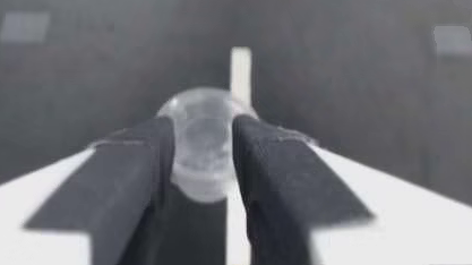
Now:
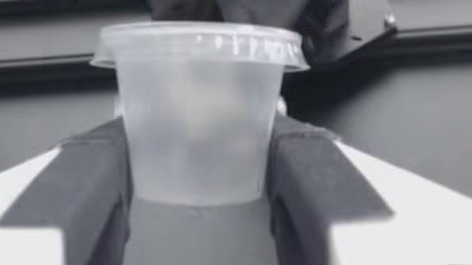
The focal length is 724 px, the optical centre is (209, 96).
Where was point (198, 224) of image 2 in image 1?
out of view
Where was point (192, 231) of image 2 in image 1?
out of view
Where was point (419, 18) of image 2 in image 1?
out of view
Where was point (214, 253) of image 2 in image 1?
out of view
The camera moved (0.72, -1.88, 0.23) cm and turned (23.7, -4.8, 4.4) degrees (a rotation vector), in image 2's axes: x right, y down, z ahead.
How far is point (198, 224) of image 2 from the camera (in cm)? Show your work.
Same point in image 1: out of view, so can't triangulate
Depth by eye ≈ 45.0 cm
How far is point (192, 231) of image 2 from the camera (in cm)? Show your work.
Same point in image 1: out of view, so can't triangulate
Depth by eye ≈ 44.5 cm
